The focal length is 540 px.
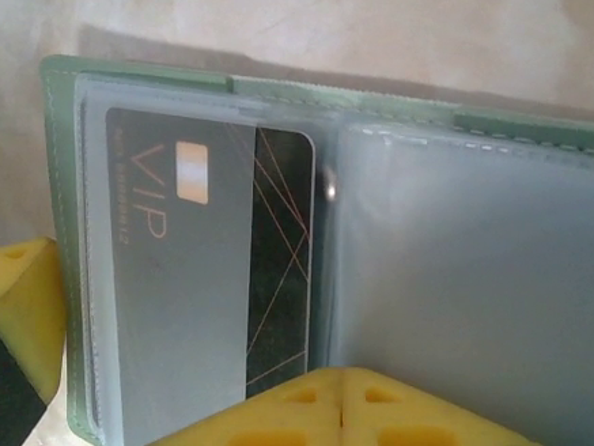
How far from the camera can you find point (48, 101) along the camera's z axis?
132 mm

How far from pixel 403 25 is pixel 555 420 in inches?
2.45

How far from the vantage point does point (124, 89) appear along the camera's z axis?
0.376ft

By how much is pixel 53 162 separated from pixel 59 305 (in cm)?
3.7

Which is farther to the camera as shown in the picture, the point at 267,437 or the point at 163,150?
the point at 163,150

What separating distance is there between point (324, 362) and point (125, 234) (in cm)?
5.5

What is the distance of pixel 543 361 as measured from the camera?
0.074 m

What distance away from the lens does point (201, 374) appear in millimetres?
117

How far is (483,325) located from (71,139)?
0.332 feet

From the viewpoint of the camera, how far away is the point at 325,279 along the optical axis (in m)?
0.094

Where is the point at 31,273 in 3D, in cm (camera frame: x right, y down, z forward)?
(-6.3, 1.2, 13.4)

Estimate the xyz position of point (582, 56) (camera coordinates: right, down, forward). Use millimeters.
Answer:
(36, -21, 64)

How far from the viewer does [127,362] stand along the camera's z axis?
132 mm

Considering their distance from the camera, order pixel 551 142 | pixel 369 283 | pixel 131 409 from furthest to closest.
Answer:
pixel 131 409 → pixel 369 283 → pixel 551 142

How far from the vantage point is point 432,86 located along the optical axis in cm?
7.8

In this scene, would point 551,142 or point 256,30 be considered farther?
point 256,30

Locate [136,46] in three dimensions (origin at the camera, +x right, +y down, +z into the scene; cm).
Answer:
(-3.6, -4.0, 12.1)

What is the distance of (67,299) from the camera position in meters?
0.144

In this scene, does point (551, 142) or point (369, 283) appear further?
point (369, 283)

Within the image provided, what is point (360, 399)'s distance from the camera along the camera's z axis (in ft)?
0.259

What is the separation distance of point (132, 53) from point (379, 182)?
7.1cm

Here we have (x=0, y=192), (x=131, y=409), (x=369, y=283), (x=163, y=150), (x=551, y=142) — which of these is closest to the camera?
(x=551, y=142)

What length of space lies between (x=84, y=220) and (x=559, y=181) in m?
0.107
